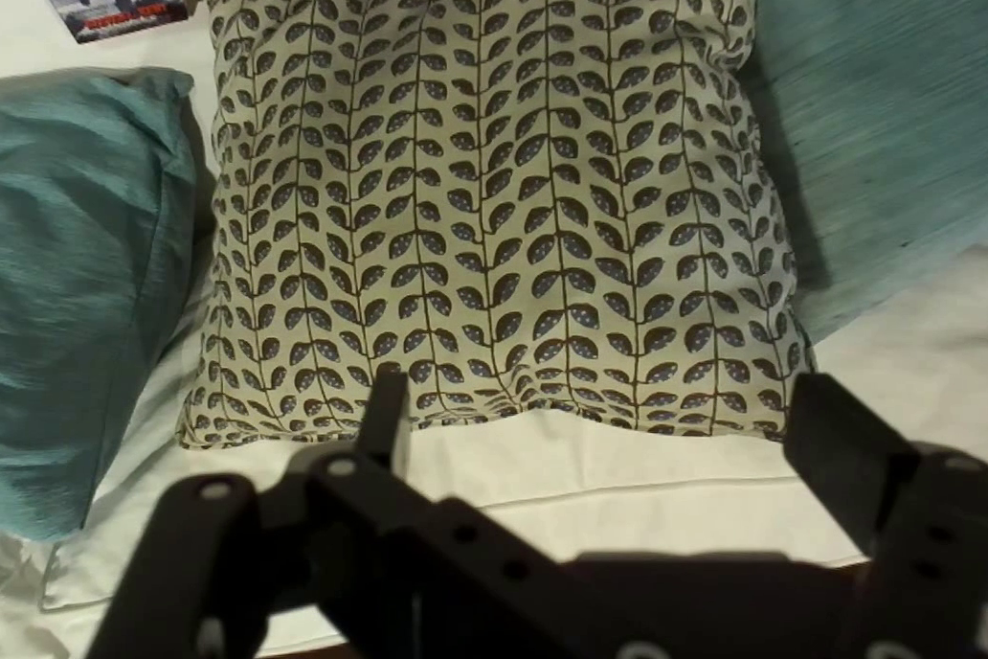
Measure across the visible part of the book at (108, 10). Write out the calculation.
True span ≈ 10.7 cm
Edge pixels: (56, 10), (187, 10)
Apparent span = 187 - 56 = 131 px
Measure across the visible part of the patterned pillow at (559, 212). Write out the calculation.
True span ≈ 38.4 cm
Edge pixels: (215, 212), (779, 212)
Apparent span = 779 - 215 = 564 px
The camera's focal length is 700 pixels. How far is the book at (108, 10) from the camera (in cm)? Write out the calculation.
Distance from the camera = focal length * true span / apparent span = 700 * 10.7 / 131 = 57.2 cm
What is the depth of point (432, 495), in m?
0.596
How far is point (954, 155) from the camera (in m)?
0.486
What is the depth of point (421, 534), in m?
0.090
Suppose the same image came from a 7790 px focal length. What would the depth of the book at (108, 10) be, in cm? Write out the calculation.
Distance from the camera = focal length * true span / apparent span = 7790 * 10.7 / 131 = 636.3 cm
